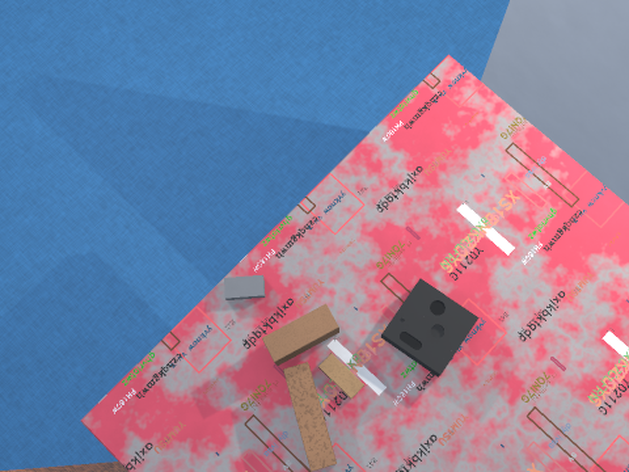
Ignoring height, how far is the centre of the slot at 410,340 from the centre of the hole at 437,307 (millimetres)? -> 58 mm
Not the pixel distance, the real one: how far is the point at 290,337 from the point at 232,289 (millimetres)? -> 117 mm
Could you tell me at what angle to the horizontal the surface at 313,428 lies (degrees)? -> 0°
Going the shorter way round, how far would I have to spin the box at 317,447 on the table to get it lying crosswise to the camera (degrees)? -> 74°
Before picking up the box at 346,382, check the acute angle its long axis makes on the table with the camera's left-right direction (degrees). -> 44°
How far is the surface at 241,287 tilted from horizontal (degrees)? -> 0°
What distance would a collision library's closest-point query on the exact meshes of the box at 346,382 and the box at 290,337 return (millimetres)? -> 20 mm
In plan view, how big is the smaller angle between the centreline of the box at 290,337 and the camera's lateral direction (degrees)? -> 28°
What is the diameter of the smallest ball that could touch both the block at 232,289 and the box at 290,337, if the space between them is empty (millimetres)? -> 57 mm
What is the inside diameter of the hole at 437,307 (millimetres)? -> 21 mm
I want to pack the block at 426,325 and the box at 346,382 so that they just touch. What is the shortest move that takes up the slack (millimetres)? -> 63 mm
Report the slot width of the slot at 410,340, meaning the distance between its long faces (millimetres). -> 13 mm
